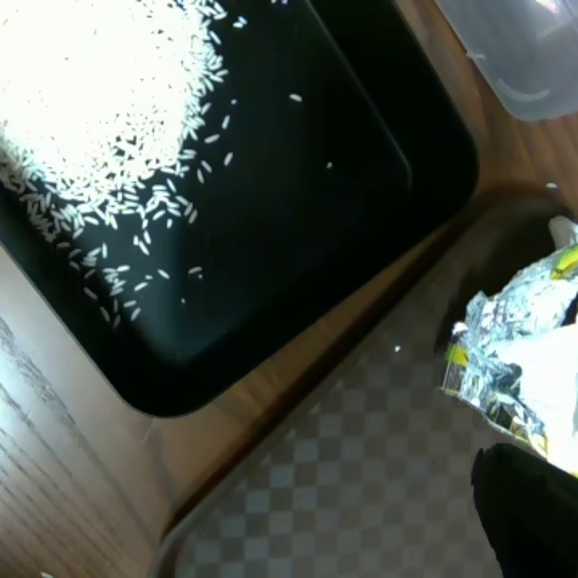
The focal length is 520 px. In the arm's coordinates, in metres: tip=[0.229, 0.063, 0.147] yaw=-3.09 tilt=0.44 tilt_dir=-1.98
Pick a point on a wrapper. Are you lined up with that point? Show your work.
Wrapper: at (548, 362)
Spot straight below the gripper: (162, 339)
Offset right in the picture: about 0.183 m
Offset up in the picture: about -0.010 m
Picture right, in the arm's axes = (cos(yaw), sin(yaw)) = (cos(-3.09), sin(-3.09)) = (-0.999, -0.052)
Picture up, in the arm's axes = (-sin(yaw), cos(yaw)) = (0.052, -0.999)
Move = offset right * picture right + offset up * picture up = 0.183 * (-0.999, -0.052) + (-0.010) * (0.052, -0.999) = (-0.183, 0.000) m
New position = tip + move = (0.229, 0.063) + (-0.183, 0.000) = (0.046, 0.063) m
Distance to move = sqrt((-0.183)^2 + 0.000^2) = 0.183 m
Lined up (within 0.02 m)? 0.183 >= 0.02, so no
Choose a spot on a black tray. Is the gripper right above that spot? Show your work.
Black tray: at (355, 209)
Spot straight below the gripper: (162, 339)
Offset right in the picture: about 0.094 m
Offset up in the picture: about 0.062 m
Picture right, in the arm's axes = (cos(yaw), sin(yaw)) = (cos(-3.09), sin(-3.09)) = (-0.999, -0.052)
Picture up, in the arm's axes = (-sin(yaw), cos(yaw)) = (0.052, -0.999)
Move = offset right * picture right + offset up * picture up = 0.094 * (-0.999, -0.052) + 0.062 * (0.052, -0.999) = (-0.091, -0.067) m
New position = tip + move = (0.229, 0.063) + (-0.091, -0.067) = (0.138, -0.004) m
Distance to move = sqrt((-0.091)^2 + (-0.067)^2) = 0.113 m
Lined up (within 0.02 m)? 0.113 >= 0.02, so no
